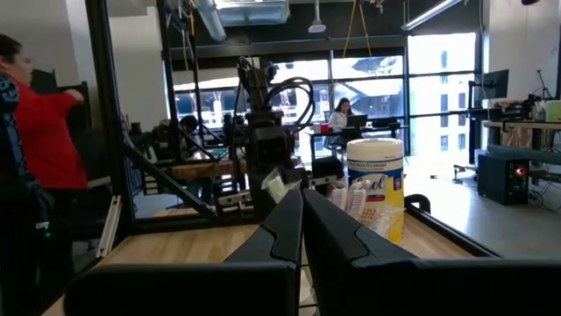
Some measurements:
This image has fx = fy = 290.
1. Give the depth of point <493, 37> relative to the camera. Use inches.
Roughly 159.0 inches from the viewpoint.
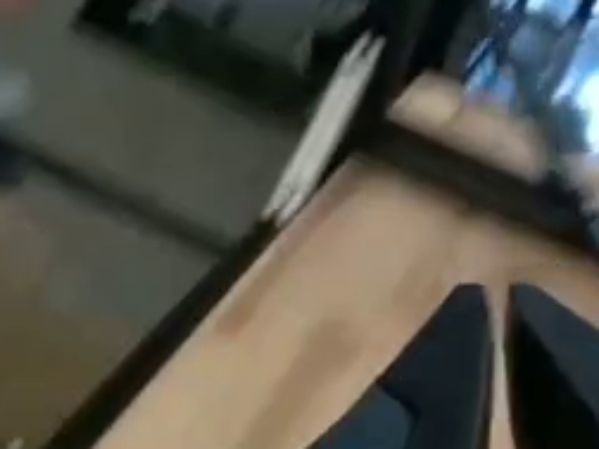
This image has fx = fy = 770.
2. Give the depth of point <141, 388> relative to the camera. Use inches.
Roughly 18.3 inches from the viewpoint.
